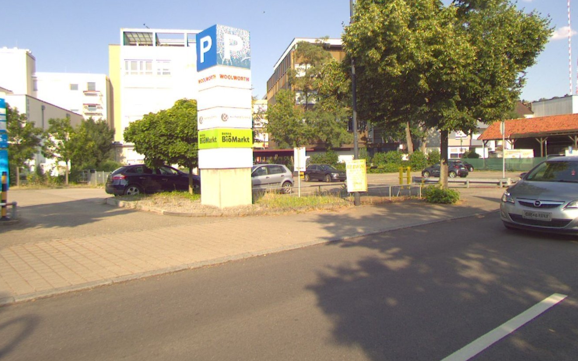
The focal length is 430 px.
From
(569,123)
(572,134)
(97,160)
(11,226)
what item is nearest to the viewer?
(11,226)

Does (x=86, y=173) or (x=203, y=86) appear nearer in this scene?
(x=203, y=86)

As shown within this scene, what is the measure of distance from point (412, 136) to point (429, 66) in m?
65.9

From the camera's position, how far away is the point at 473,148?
77.7 meters

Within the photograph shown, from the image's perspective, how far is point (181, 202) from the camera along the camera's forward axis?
12926 mm

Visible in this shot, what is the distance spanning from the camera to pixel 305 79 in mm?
54464

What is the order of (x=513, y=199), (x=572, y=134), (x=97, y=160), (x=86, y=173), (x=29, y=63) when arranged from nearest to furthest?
(x=513, y=199)
(x=86, y=173)
(x=97, y=160)
(x=572, y=134)
(x=29, y=63)

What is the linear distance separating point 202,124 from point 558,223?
8083mm

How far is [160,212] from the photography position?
37.0 feet

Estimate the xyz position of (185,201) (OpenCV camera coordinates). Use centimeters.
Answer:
(-315, 59, 1322)

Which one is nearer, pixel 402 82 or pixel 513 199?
pixel 513 199

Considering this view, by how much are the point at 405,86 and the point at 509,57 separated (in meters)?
2.73

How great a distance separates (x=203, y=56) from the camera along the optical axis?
11.1 meters

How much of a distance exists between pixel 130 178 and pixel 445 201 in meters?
11.4

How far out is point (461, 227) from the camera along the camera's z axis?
29.0ft

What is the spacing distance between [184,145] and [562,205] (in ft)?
33.6

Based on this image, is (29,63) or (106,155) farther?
(29,63)

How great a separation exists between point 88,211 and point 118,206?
1535 mm

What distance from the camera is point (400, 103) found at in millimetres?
13706

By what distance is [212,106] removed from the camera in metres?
11.0

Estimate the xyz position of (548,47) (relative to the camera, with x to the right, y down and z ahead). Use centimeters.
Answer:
(696, -344, 1177)

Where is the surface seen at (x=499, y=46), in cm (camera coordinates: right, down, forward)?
(559, -345, 1159)

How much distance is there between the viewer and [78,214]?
11.4 m
